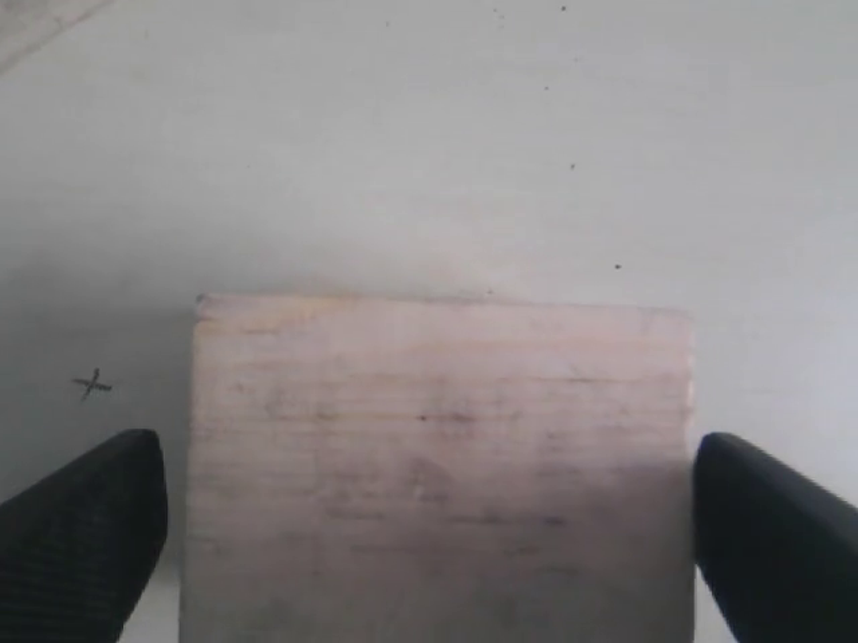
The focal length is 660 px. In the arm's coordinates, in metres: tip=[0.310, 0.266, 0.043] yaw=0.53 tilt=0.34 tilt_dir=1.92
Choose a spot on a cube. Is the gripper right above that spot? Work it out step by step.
Cube: at (443, 457)
Spot straight below the gripper: (435, 481)
Error right in the picture: about -0.001 m
Error up in the picture: about 0.009 m
Picture right, in the arm's axes = (cos(yaw), sin(yaw)) = (cos(0.53), sin(0.53)) = (0.863, 0.506)
Picture up, in the arm's axes = (-sin(yaw), cos(yaw)) = (-0.506, 0.863)
Move = error right * picture right + error up * picture up = -0.001 * (0.863, 0.506) + 0.009 * (-0.506, 0.863) = (-0.005, 0.007) m
Target = tip + move = (0.310, 0.266) + (-0.005, 0.007) = (0.305, 0.273) m
Distance to move = sqrt((-0.005)^2 + 0.007^2) = 0.009 m
Lined up (within 0.02 m)? 0.009 < 0.02, so yes
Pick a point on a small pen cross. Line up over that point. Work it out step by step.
Small pen cross: at (93, 386)
Spot straight below the gripper: (435, 481)
Error right in the picture: about -0.086 m
Error up in the picture: about 0.006 m
Picture right, in the arm's axes = (cos(yaw), sin(yaw)) = (cos(0.53), sin(0.53)) = (0.863, 0.506)
Picture up, in the arm's axes = (-sin(yaw), cos(yaw)) = (-0.506, 0.863)
Move = error right * picture right + error up * picture up = -0.086 * (0.863, 0.506) + 0.006 * (-0.506, 0.863) = (-0.077, -0.038) m
Target = tip + move = (0.310, 0.266) + (-0.077, -0.038) = (0.233, 0.228) m
Distance to move = sqrt((-0.077)^2 + (-0.038)^2) = 0.086 m
Lined up before the move (within 0.02 m)? 0.086 >= 0.02, so no
